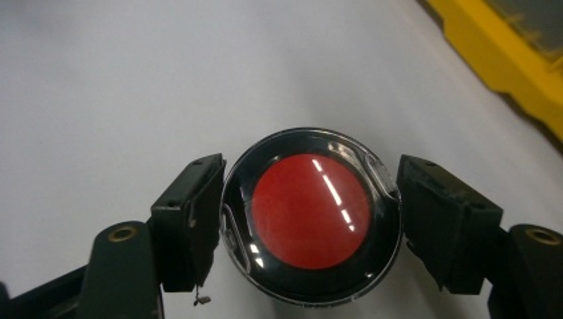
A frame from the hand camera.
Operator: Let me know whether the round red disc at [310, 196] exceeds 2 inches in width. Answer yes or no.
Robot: No.
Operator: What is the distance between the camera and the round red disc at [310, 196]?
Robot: 0.085 metres.
